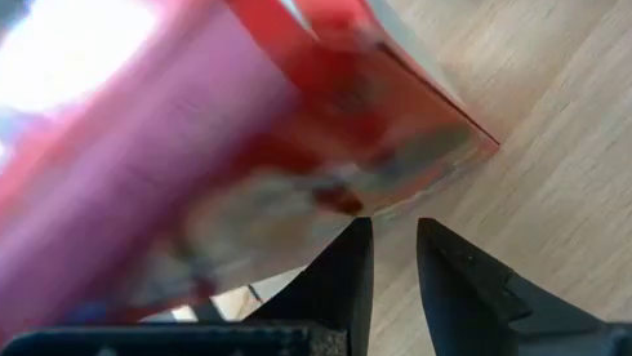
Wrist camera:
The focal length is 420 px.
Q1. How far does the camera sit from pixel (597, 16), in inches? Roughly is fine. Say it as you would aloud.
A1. five inches

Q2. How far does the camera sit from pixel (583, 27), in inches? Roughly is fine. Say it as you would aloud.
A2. five inches

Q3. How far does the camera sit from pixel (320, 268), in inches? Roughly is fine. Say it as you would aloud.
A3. three inches

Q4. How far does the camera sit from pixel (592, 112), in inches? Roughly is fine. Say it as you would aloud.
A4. five inches

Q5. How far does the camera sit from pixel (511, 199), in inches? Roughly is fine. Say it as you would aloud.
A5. five inches

